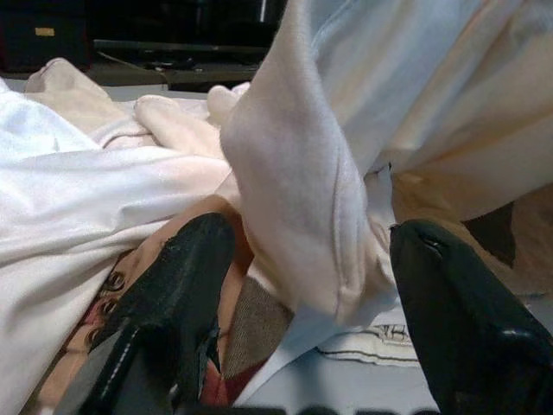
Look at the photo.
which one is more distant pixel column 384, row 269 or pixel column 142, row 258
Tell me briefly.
Pixel column 142, row 258.
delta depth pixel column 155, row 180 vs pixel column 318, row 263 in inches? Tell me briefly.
Pixel column 155, row 180 is farther by 3.9 inches.
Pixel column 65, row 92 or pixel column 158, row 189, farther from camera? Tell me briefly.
Probably pixel column 65, row 92.
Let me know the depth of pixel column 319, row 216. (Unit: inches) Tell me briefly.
3.8 inches, roughly.
